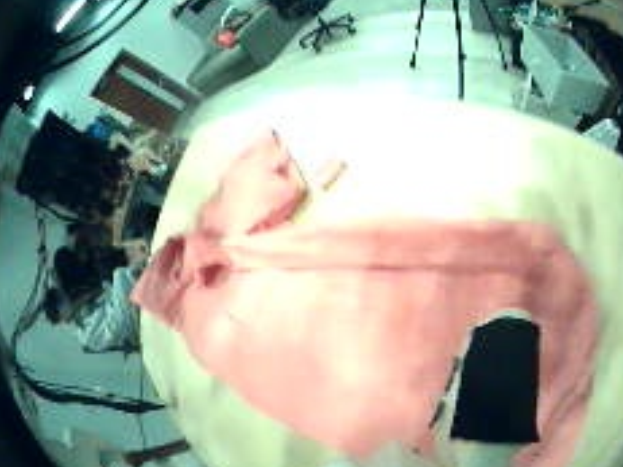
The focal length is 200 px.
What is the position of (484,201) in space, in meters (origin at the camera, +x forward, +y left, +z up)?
(0.121, -0.132, 0.027)

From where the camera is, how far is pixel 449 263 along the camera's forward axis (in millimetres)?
114

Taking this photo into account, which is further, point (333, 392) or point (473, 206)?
point (333, 392)

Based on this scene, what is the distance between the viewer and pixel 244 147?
1.089 feet

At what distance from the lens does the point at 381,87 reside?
1.135 meters

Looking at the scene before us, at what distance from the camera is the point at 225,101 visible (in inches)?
105.22

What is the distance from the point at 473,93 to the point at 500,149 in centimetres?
121.6

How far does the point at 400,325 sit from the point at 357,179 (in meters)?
0.137

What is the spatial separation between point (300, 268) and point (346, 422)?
15.1 cm

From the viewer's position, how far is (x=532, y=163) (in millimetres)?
99

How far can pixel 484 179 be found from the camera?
0.123 m

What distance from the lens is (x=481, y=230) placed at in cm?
9.7

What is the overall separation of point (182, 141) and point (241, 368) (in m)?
3.030

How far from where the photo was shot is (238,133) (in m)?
0.361

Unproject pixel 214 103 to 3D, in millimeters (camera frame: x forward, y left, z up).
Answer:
(2958, 1701, 2130)

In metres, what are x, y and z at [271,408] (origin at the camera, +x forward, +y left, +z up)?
(0.174, 0.052, -0.184)

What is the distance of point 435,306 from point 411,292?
2.1 centimetres

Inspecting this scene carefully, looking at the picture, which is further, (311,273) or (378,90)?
(378,90)

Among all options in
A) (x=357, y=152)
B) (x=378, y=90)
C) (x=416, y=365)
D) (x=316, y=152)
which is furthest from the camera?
(x=378, y=90)

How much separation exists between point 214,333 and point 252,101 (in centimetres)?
254.8

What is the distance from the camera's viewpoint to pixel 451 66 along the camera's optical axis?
0.871m

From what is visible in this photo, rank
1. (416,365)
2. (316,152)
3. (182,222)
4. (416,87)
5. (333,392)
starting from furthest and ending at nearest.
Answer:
(416,87) > (182,222) > (316,152) > (333,392) > (416,365)

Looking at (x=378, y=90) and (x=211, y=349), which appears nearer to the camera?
(x=211, y=349)
